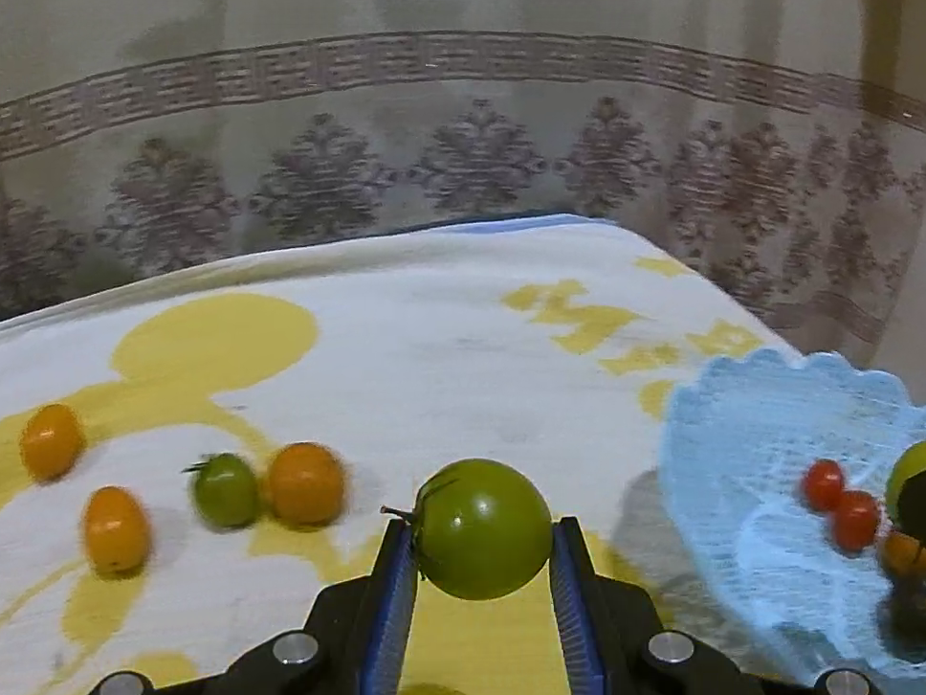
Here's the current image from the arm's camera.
When the green tomato near (x=480, y=521) and the large orange near (x=305, y=478) are slid together sideways, which edge of the large orange near (x=305, y=478) makes contact, right or left?
Answer: Right.
Would a robot that believes the green tomato near (x=480, y=521) is further left than the large orange near (x=305, y=478) in this view be mistaken?
Answer: Yes.
If we cropped this photo down to only its right half, would the part of the light blue lattice basket near (x=746, y=430) still be in it?
Answer: Yes.
Which side of centre would the light blue lattice basket near (x=746, y=430) appear on in a copy of this photo wrongly mirrored left-to-right twice, right or left?
Answer: Right.
Dragging both straight at the camera, does the green tomato near (x=480, y=521) reach it before the large orange near (x=305, y=478)?
Answer: Yes.
